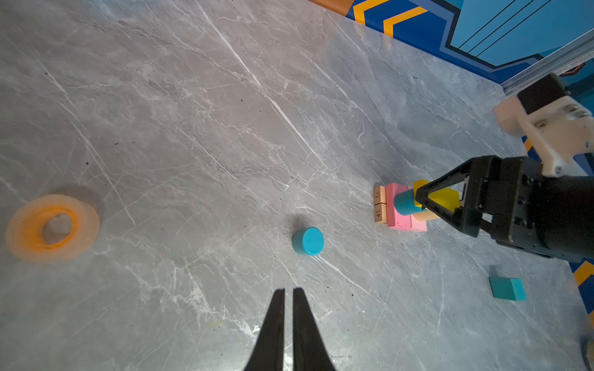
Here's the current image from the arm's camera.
I'd like the real length of the loose blue cylinder @ (308, 241), please. Report lengths in cm.
Answer:
3.9 centimeters
i need the depth for the teal cube @ (507, 288)
Report lengths in cm.
Answer:
33.5 centimeters
what is distance of the yellow bar @ (445, 196) to the camera
Report lengths in cm.
Answer:
24.1 centimeters
